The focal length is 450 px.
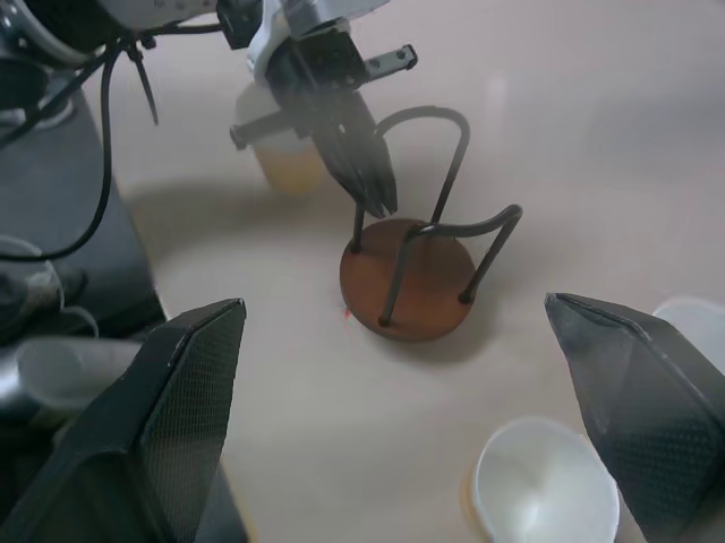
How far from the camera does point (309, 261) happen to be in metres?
0.372

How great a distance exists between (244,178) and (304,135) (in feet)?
0.524

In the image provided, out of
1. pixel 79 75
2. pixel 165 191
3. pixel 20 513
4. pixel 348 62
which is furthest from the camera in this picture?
pixel 165 191

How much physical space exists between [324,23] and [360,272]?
18.3cm

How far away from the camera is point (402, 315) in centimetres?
33.3

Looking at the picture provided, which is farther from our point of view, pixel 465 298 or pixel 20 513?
pixel 465 298

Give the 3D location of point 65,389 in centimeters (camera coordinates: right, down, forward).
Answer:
(-23.1, 9.3, 34.9)

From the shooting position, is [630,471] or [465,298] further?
[465,298]

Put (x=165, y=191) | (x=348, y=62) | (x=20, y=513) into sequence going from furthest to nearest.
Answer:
(x=165, y=191)
(x=348, y=62)
(x=20, y=513)

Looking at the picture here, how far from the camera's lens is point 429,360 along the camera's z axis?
336mm

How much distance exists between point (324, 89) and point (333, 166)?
45 millimetres

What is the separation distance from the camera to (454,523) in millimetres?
283

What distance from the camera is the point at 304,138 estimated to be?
10.78 inches

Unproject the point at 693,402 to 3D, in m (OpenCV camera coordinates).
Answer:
(0.047, 0.018, 0.062)

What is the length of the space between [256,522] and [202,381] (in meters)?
0.262

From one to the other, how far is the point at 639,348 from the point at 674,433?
13mm

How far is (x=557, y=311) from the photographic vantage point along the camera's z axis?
3.74 inches

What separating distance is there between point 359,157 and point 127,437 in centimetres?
22.7

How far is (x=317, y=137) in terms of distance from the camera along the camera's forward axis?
265 mm

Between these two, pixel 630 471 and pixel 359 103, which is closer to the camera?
pixel 630 471

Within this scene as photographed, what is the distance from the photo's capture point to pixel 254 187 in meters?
0.407

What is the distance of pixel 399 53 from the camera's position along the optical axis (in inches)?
10.44

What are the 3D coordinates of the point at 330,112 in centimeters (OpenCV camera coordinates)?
(-1.6, -9.1, 25.5)
